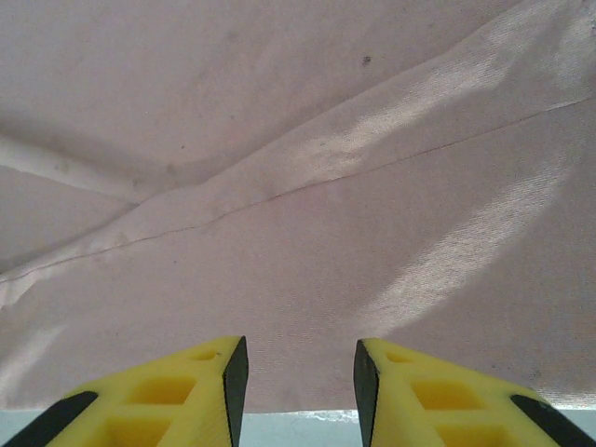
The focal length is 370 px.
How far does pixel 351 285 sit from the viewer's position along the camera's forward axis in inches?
6.68

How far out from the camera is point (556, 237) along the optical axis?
13.6cm

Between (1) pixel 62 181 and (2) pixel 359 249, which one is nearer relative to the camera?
(2) pixel 359 249

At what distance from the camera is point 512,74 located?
0.442 ft

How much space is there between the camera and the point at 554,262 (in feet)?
0.450

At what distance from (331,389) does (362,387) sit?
10.4 centimetres

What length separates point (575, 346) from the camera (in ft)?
0.452

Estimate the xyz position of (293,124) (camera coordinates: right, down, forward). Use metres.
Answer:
(-0.001, -0.046, 0.171)

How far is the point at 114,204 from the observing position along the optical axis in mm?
222

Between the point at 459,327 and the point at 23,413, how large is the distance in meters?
0.334

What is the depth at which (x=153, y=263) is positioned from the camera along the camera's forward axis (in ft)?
0.708

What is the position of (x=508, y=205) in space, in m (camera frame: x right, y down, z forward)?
(0.082, -0.007, 0.141)

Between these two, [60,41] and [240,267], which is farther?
[60,41]

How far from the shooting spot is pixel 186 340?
0.213m

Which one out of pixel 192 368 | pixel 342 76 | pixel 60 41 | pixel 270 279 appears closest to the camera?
pixel 192 368

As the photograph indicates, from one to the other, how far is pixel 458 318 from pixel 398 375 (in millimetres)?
97

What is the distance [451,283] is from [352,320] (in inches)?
1.87

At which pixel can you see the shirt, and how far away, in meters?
(326, 140), 0.165 meters
